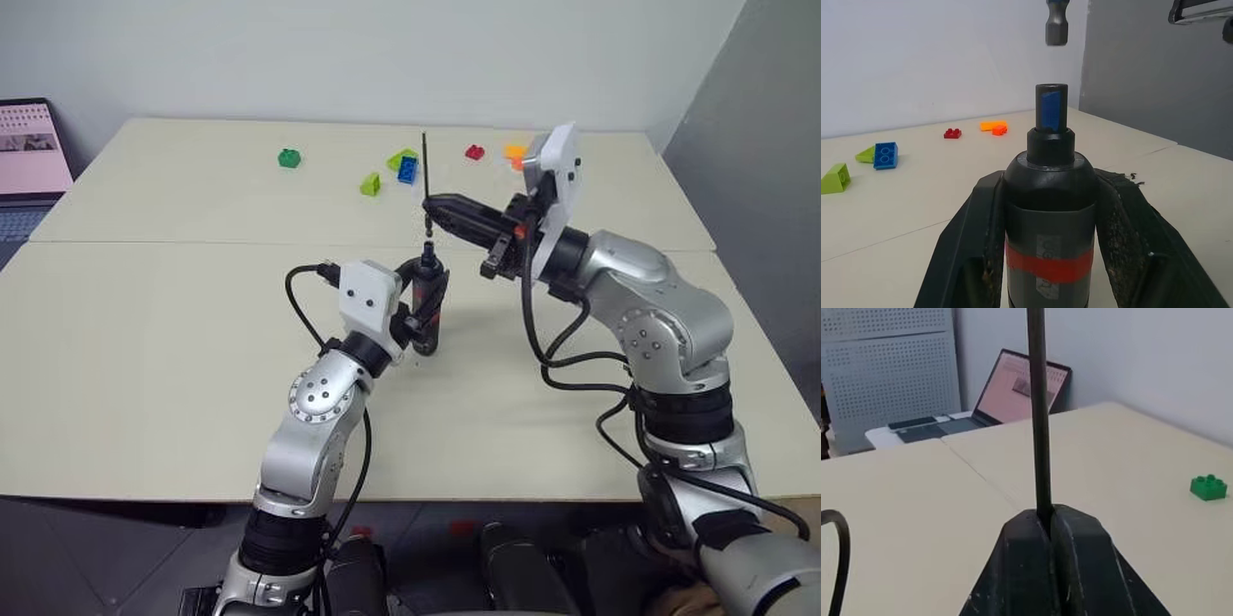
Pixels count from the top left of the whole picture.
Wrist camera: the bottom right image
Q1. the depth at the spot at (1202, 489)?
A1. Approx. 573 mm.

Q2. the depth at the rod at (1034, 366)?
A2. Approx. 93 mm.

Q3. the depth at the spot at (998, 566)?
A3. Approx. 73 mm.

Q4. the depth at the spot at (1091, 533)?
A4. Approx. 78 mm.

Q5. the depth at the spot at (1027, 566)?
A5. Approx. 70 mm.

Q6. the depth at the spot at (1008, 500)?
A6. Approx. 582 mm.

